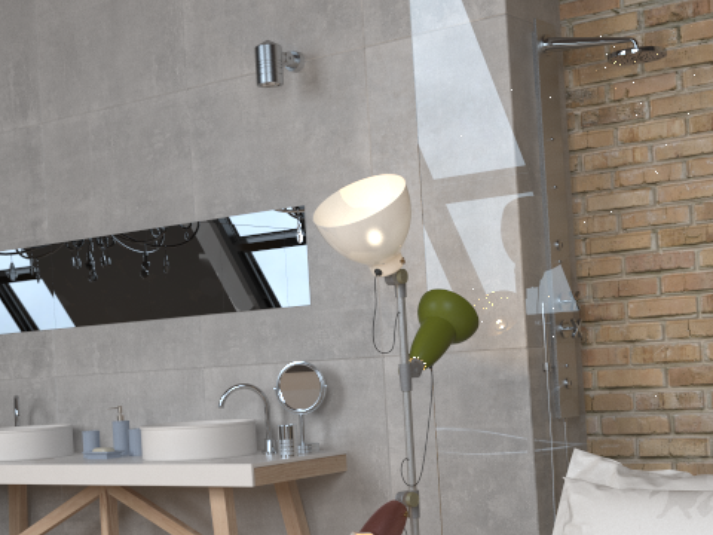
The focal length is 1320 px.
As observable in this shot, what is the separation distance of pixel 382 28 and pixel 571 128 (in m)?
1.31

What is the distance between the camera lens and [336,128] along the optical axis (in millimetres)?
4934

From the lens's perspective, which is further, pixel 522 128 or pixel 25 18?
pixel 25 18

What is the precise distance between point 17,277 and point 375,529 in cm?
303

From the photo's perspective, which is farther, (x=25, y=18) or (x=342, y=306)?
(x=25, y=18)

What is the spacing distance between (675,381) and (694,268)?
0.30m

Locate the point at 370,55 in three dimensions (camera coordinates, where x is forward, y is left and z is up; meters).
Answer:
(4.85, -0.05, 0.77)

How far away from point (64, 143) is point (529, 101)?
2645 millimetres

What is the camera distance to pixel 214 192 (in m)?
5.26

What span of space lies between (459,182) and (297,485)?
1.62 meters

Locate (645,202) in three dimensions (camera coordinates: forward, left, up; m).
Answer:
(3.58, -0.77, 0.17)

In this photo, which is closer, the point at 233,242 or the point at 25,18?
the point at 233,242

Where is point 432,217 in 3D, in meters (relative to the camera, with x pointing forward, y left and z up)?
(3.95, -0.23, 0.15)

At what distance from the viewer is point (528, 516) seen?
3747 mm

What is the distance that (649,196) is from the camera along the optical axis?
3578 millimetres

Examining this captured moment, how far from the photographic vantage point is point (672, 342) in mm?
3529

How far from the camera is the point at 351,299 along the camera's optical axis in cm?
487

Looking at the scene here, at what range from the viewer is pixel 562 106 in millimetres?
3728

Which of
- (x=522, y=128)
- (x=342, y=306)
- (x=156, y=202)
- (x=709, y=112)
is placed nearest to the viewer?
(x=709, y=112)

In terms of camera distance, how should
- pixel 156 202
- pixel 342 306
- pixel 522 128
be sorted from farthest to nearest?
pixel 156 202 → pixel 342 306 → pixel 522 128

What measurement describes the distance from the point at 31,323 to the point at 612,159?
312 centimetres

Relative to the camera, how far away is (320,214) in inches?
139

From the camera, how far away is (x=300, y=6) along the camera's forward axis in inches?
198
